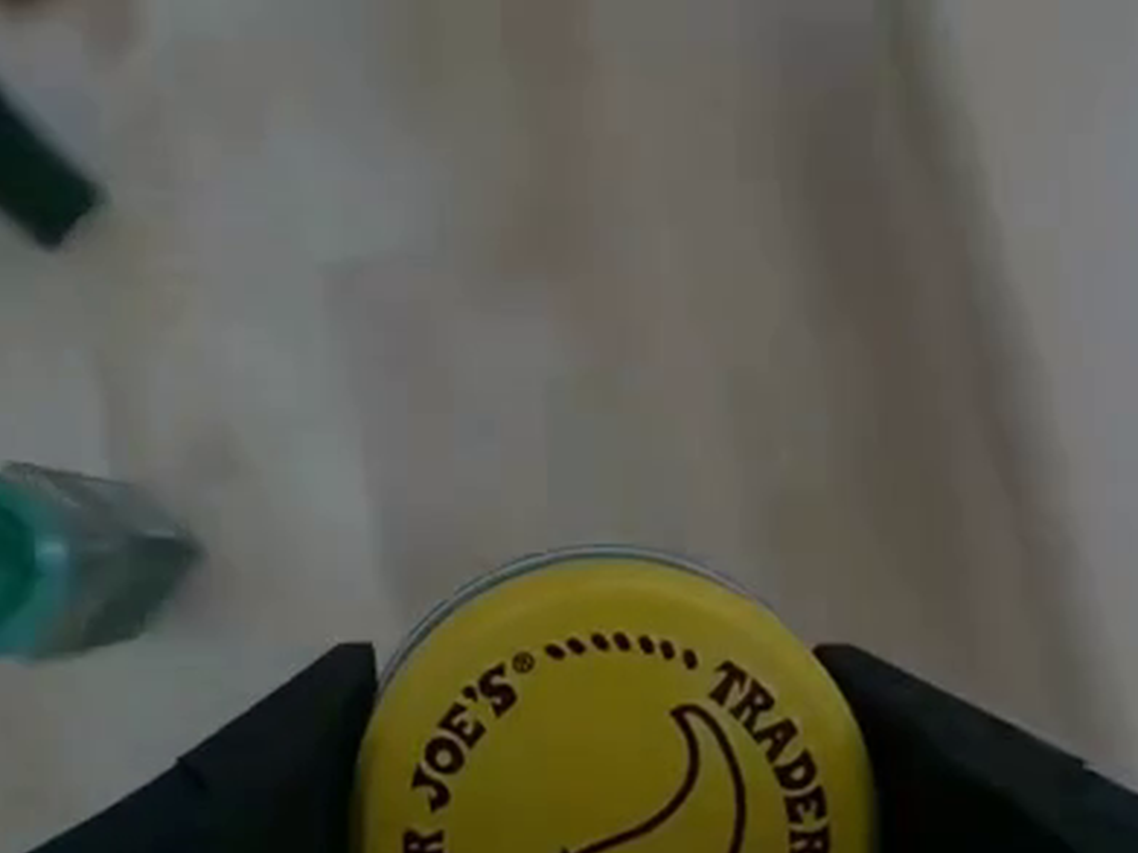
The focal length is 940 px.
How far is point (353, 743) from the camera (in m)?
0.084
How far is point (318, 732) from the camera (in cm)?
7.9
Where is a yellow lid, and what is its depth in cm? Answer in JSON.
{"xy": [609, 796], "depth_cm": 7.8}
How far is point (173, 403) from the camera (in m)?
0.333
